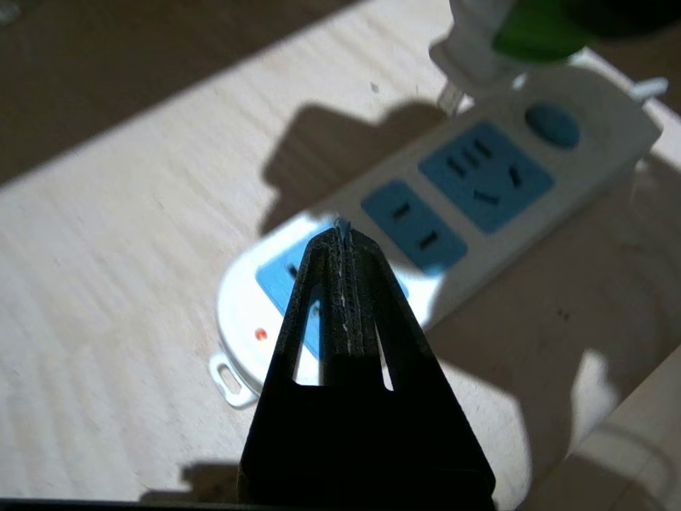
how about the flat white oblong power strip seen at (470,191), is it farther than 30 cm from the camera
Nope.

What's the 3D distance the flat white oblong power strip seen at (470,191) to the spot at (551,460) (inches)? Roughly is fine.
roughly 4 in

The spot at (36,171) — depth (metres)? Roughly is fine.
I'd estimate 0.19 m.

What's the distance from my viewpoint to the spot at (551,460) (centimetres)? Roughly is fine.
Approximately 16 cm.

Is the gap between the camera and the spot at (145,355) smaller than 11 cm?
Nope.

